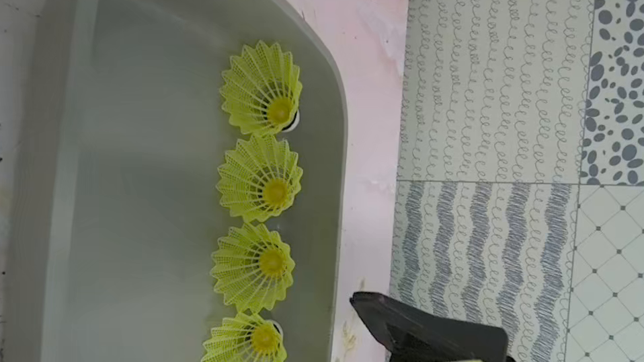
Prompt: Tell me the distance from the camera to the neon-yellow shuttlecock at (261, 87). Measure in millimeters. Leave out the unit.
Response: 343

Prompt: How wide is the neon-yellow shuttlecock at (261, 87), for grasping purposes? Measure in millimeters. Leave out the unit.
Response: 58

